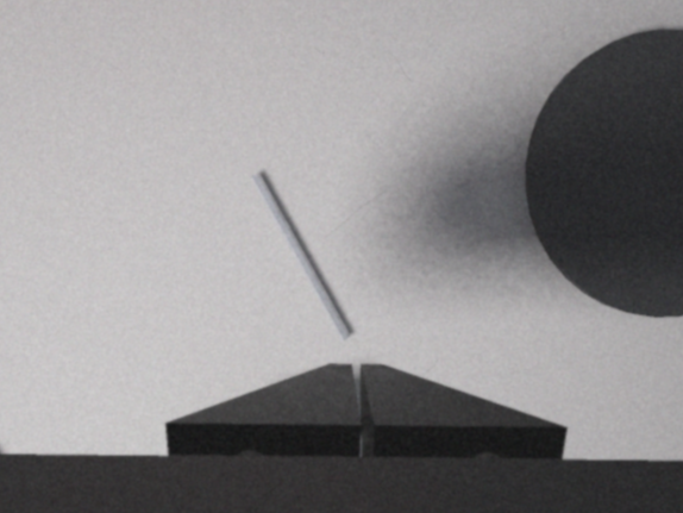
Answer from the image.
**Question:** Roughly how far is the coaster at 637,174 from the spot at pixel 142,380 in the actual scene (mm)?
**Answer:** 181 millimetres.

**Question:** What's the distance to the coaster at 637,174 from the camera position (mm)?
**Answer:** 186 millimetres.

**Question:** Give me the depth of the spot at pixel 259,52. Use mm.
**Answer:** 179 millimetres.

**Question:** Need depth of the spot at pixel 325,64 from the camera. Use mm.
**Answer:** 181 millimetres.

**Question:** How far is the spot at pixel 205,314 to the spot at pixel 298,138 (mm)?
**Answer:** 66 millimetres.

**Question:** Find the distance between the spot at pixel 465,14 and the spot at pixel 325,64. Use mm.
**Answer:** 51 millimetres.

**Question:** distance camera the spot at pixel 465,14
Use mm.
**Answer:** 184 millimetres.

